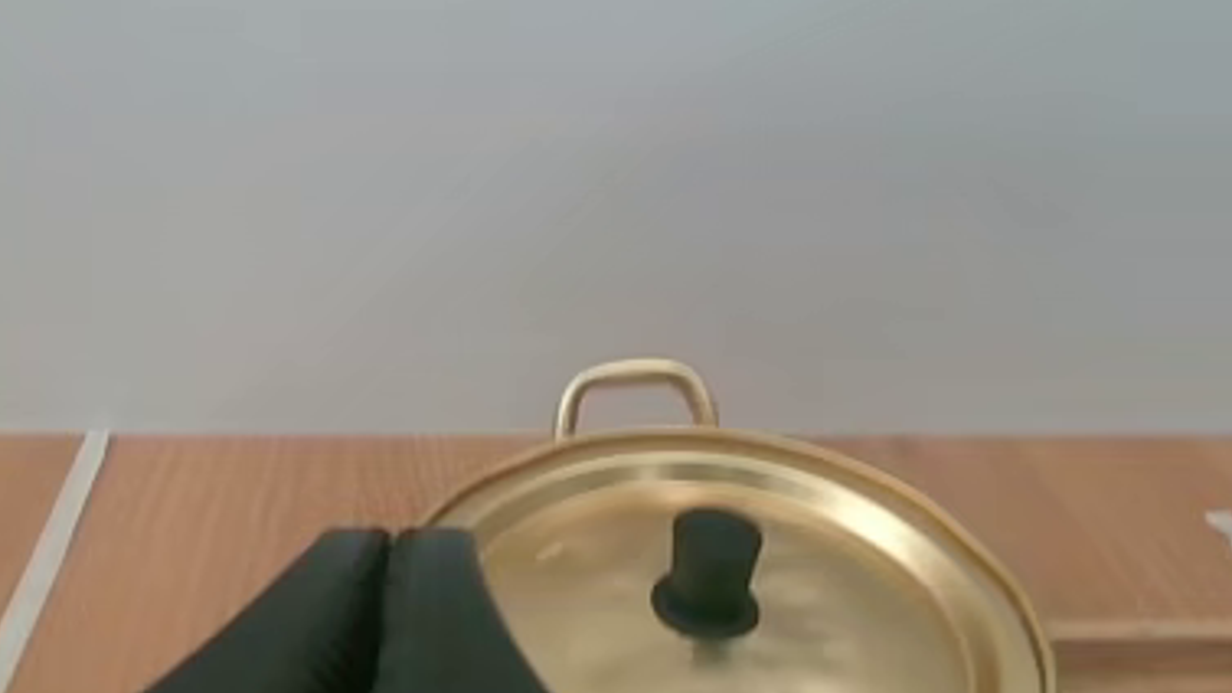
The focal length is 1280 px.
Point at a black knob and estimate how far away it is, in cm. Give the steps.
Pixel: (700, 599)
Edges: (702, 639), (708, 508)
Apparent span = sqrt((708 - 702)^2 + (639 - 508)^2) = 131 px
True span: about 3.1 cm
Depth = focal length * true span / apparent span = 1280 * 3.1 / 131 = 30.3 cm
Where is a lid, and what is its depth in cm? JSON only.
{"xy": [766, 629], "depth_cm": 31.3}
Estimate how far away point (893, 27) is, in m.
0.464
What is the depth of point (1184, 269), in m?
0.513
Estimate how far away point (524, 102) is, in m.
0.471
